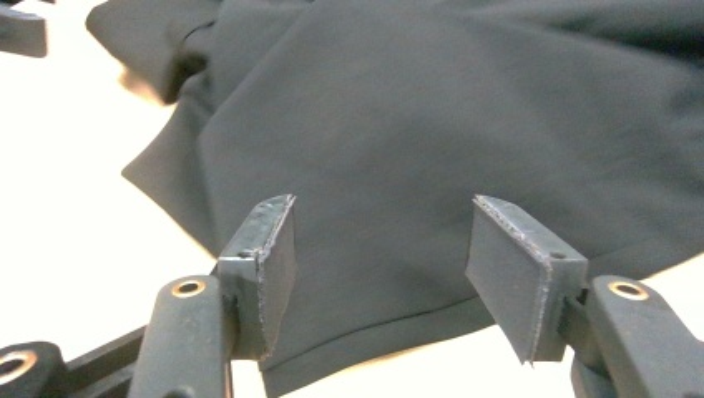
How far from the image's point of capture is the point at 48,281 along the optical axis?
7.08 inches

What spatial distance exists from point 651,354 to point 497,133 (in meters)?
0.15

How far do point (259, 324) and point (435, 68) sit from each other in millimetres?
183

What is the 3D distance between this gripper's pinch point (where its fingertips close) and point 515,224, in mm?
41

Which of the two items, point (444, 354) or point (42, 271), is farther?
point (42, 271)

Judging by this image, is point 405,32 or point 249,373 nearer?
point 249,373

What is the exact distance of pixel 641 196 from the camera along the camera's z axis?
0.16 meters

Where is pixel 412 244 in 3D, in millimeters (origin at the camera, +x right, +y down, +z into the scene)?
(27, 20, 160)

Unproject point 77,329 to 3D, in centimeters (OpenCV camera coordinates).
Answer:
(-12.5, 5.9, 16.3)

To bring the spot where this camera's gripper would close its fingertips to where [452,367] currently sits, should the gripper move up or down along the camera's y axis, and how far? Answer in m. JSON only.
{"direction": "down", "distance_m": 0.056}

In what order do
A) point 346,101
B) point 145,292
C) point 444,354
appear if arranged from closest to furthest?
point 444,354
point 145,292
point 346,101

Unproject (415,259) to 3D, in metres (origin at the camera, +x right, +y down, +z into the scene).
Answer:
(0.028, 0.026, 0.156)

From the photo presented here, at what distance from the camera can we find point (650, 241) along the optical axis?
0.473 feet

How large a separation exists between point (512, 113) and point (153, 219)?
0.20m

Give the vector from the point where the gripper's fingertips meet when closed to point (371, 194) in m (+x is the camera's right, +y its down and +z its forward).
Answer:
(0.001, -0.008, 0.064)

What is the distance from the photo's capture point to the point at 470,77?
8.02 inches

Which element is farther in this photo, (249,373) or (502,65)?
(502,65)

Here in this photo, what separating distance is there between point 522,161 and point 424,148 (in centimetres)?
4.7

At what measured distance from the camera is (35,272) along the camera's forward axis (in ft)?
0.60

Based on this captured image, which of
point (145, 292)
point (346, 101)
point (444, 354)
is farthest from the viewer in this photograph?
point (346, 101)

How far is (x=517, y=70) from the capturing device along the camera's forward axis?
0.666 feet

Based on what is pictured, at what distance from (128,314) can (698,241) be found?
241mm

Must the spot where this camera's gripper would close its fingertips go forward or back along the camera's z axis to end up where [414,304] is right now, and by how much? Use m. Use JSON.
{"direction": "forward", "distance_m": 0.034}

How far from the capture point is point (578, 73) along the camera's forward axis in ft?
0.63

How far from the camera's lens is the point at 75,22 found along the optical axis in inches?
13.65

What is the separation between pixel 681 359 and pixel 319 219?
13.8 centimetres

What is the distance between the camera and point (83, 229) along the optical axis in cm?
19.6
